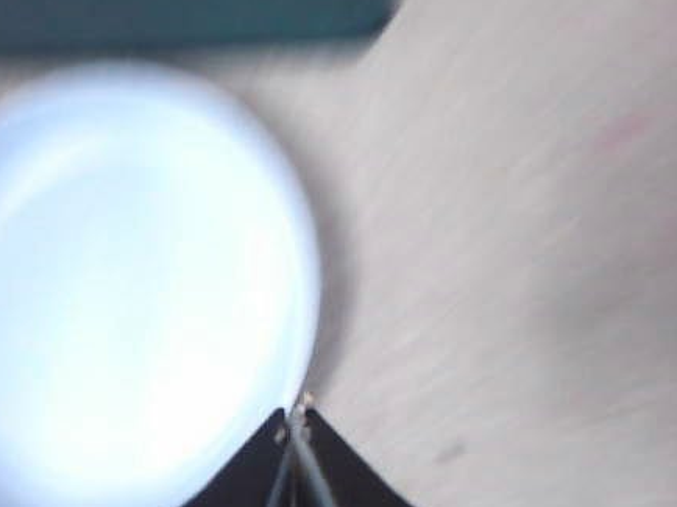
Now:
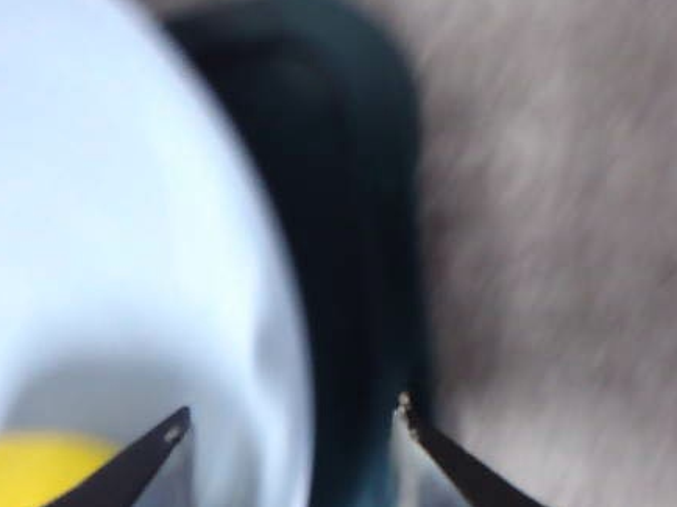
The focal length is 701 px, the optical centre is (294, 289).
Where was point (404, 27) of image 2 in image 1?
out of view
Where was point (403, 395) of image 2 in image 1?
on the gripper
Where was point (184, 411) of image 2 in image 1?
on the gripper
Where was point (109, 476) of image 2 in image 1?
on the gripper
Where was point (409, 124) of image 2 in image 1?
out of view
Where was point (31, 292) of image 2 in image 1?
out of view
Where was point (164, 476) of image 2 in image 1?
on the gripper
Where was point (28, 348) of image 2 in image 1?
out of view
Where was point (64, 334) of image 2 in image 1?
out of view
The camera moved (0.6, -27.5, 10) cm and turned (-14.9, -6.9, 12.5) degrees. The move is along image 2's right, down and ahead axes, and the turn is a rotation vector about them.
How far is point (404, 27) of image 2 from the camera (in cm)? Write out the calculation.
Same point in image 1: out of view, so can't triangulate
Depth ≈ 13.5 cm
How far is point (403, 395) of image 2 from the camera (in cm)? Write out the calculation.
Same point in image 1: it moves with the camera, so can't triangulate
Depth ≈ 13.7 cm
